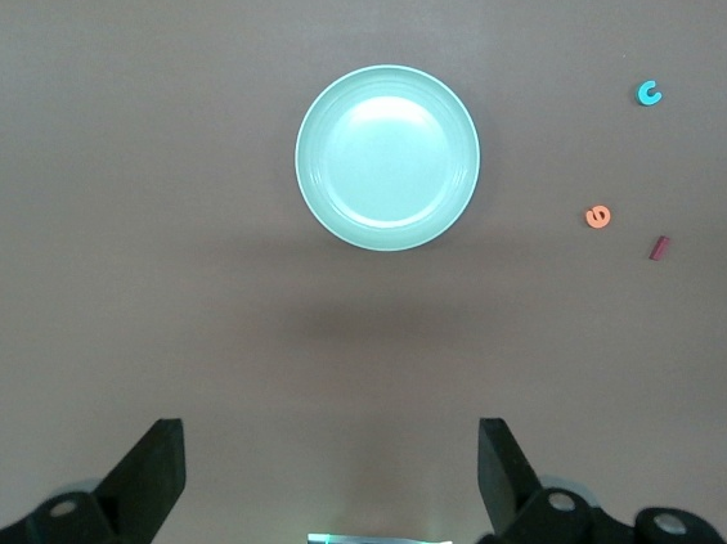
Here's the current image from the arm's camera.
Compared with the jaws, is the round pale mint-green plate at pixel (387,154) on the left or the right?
Right.
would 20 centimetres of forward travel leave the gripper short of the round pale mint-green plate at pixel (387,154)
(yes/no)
Yes.
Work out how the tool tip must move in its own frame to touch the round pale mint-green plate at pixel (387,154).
3.6 centimetres to the right / 12.3 centimetres up / 40.1 centimetres forward.
